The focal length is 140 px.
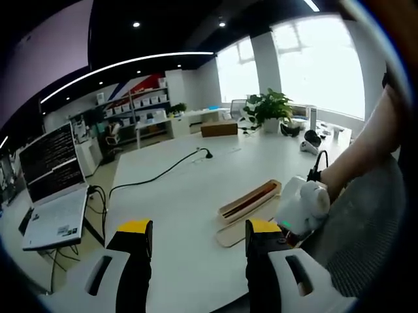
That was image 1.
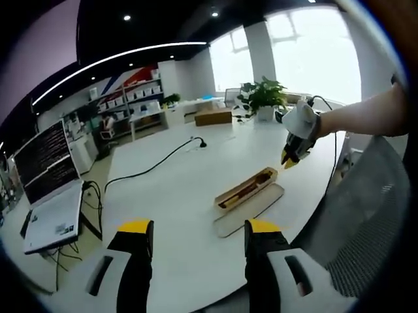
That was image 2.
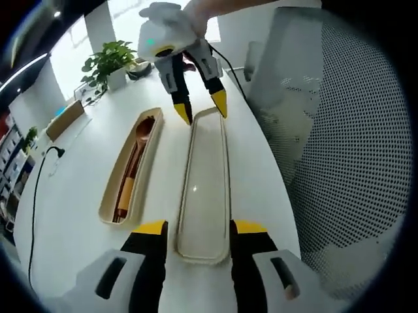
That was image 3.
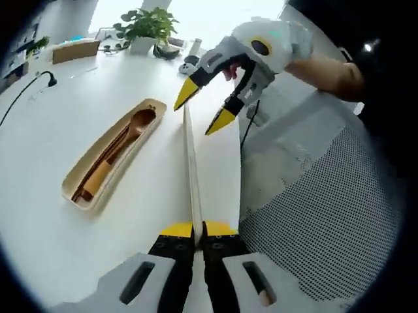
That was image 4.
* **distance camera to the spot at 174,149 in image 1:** 963 millimeters
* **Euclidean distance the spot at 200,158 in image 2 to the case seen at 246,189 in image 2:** 295 millimeters
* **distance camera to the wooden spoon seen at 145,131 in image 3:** 230 millimeters
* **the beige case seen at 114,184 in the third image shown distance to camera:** 160 millimeters
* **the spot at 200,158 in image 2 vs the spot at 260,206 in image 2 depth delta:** 295 millimeters
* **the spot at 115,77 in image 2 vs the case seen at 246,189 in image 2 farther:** the spot at 115,77 in image 2
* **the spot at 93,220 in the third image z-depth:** 139 millimeters
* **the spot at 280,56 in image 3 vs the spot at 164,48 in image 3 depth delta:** 54 millimeters
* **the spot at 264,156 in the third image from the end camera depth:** 557 millimeters
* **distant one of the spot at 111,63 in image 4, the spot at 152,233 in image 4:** the spot at 111,63 in image 4
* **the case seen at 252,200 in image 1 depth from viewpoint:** 396 millimeters
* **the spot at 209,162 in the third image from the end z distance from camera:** 590 millimeters
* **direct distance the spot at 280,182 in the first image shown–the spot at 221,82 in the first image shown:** 4920 millimeters
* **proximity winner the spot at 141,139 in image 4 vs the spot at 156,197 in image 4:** the spot at 156,197 in image 4
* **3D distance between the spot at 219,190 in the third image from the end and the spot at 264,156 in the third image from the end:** 268 millimeters
